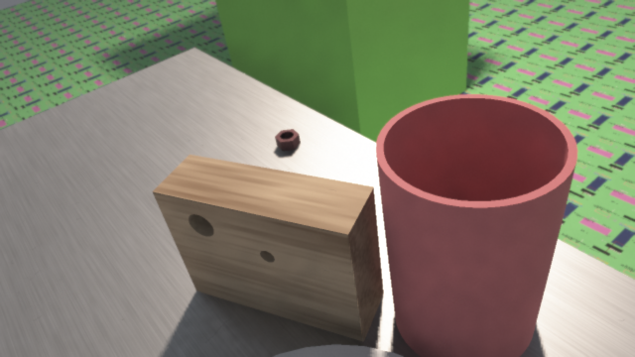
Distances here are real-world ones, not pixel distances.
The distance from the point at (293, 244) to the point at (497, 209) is 110 mm.
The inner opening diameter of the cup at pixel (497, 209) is 79 mm.
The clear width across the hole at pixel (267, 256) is 9 mm.
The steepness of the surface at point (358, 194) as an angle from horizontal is 0 degrees.
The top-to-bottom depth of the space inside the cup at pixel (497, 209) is 118 mm.
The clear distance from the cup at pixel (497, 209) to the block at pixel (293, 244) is 6 mm.
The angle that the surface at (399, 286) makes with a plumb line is 2 degrees.
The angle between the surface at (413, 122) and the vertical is 1 degree.
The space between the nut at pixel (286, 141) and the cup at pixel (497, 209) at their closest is 176 mm.
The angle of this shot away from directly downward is 52 degrees.
